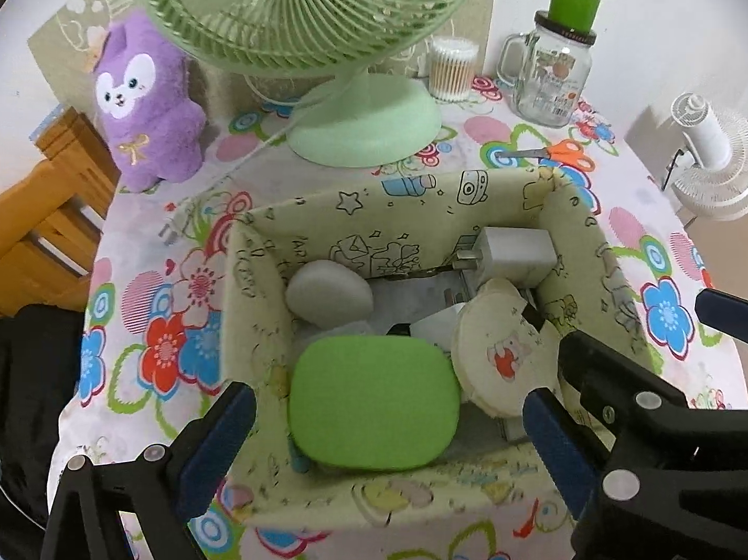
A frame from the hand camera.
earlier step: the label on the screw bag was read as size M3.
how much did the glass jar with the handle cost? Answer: can't tell from a photo
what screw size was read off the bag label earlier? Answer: the label on the screw bag was read as M3.
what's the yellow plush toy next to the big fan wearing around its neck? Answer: the plush toy is actually purple, not yellow, and it has a small gold bow on its front.
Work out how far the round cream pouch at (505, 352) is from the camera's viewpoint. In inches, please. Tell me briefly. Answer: Roughly 6.5 inches.
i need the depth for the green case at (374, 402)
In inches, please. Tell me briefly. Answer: The camera is 6.4 inches from the green case at (374, 402).
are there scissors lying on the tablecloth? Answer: yes, near the glass jar
